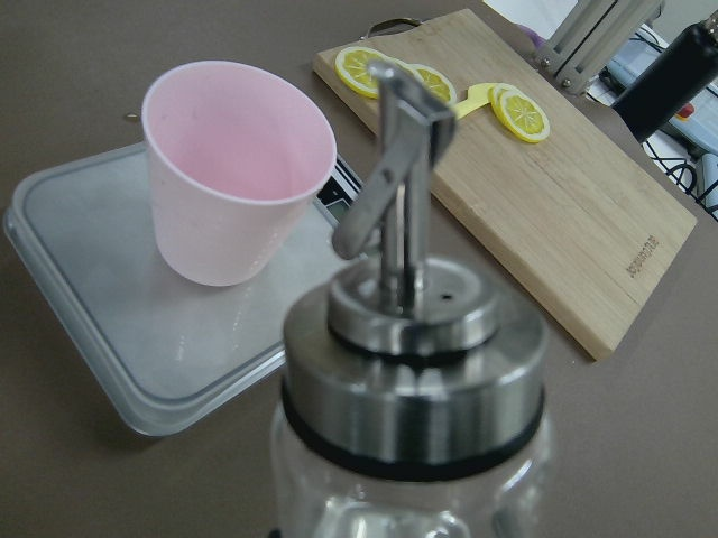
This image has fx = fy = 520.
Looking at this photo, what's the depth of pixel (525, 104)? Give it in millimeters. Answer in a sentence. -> The distance between the lens and pixel (525, 104) is 487 mm.
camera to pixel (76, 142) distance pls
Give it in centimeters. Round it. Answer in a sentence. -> The range from the camera to pixel (76, 142) is 32 cm.
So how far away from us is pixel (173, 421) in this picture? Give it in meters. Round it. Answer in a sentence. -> Along the camera's viewing axis, pixel (173, 421) is 0.23 m out.
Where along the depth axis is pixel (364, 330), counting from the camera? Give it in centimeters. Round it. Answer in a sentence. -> Pixel (364, 330) lies at roughly 18 cm from the camera.
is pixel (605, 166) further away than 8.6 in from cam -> yes
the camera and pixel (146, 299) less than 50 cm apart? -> yes
